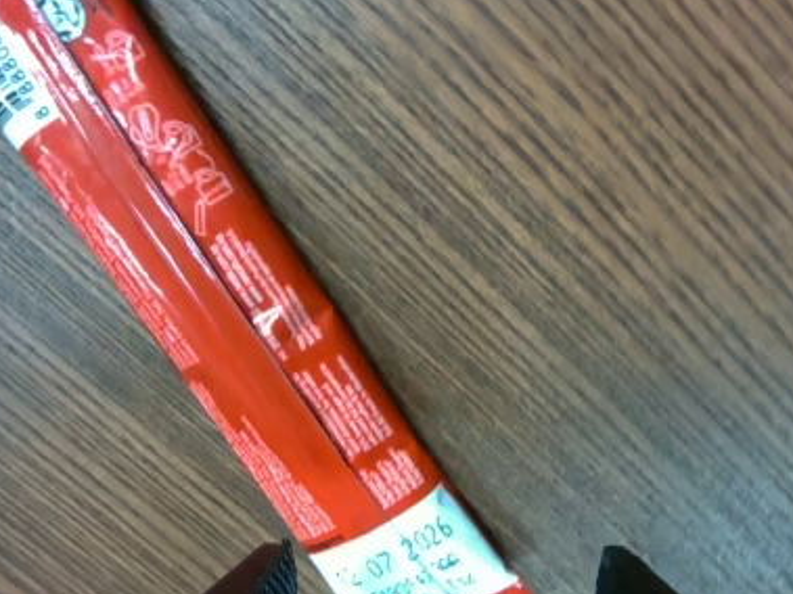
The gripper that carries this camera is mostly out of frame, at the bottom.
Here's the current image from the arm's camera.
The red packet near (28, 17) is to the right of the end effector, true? No
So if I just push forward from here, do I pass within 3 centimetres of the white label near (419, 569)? Yes
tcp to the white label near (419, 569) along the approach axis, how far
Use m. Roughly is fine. About 0.02 metres, forward only.
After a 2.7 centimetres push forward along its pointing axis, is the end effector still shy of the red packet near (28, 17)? Yes
